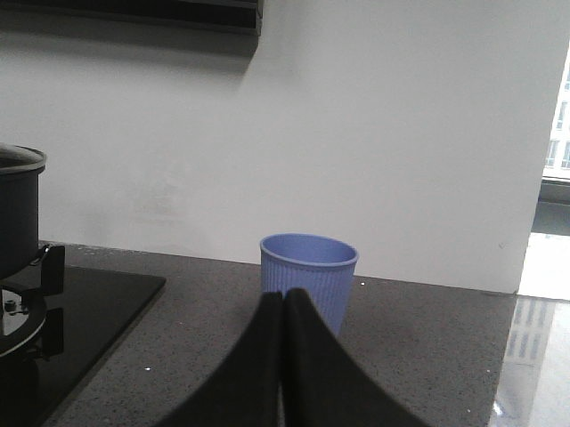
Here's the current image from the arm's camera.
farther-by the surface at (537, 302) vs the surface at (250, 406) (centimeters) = 54.0
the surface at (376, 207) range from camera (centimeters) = 61.1
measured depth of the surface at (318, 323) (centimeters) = 9.0
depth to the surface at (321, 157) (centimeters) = 59.7
